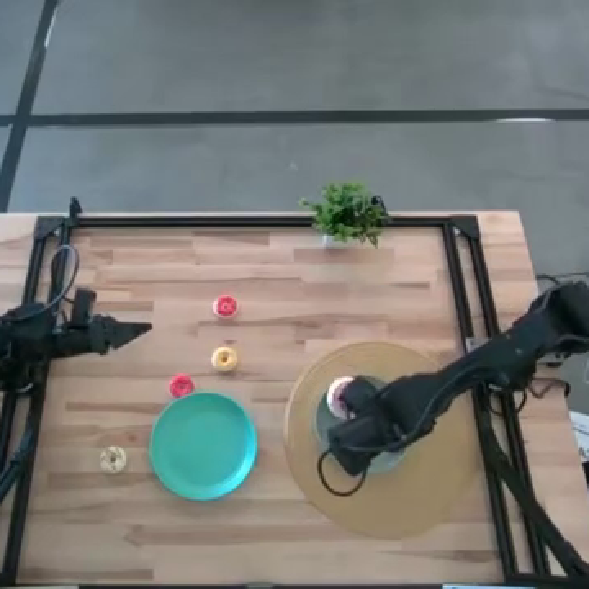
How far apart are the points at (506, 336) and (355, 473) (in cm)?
32.9
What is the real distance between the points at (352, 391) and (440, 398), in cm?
19.7
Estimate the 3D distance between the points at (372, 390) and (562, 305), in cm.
30.3
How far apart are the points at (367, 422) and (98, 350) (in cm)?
42.0
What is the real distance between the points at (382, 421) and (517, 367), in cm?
29.7
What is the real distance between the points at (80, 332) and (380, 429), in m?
0.50
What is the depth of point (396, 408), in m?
0.70
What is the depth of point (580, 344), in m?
0.65
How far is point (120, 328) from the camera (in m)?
0.89
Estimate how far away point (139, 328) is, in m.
0.90
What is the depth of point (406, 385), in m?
0.69
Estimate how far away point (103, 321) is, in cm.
81.8
